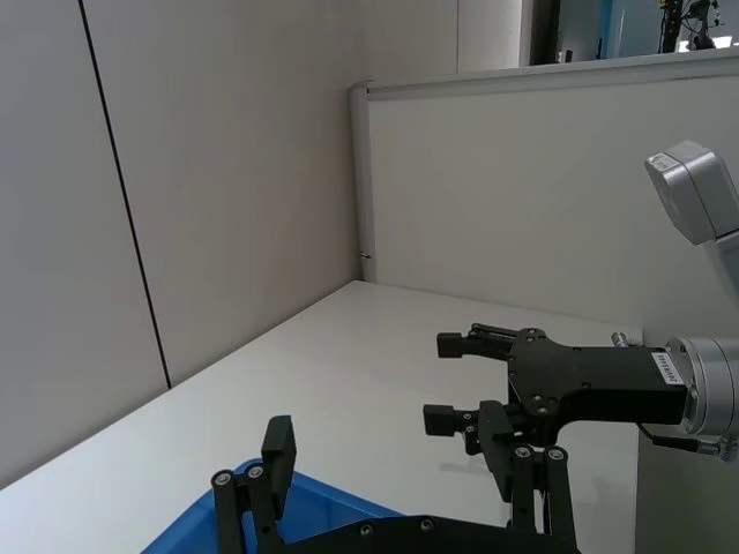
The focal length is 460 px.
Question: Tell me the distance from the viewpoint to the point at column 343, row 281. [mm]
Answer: approx. 871 mm

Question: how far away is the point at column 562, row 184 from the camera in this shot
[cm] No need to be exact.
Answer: approx. 66 cm

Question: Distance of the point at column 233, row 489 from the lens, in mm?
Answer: approx. 152 mm

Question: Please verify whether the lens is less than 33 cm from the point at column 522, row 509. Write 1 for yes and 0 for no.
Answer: 1

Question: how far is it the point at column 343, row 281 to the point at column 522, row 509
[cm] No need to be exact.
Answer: approx. 74 cm

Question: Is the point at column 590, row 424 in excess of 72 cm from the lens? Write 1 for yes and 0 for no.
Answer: 0

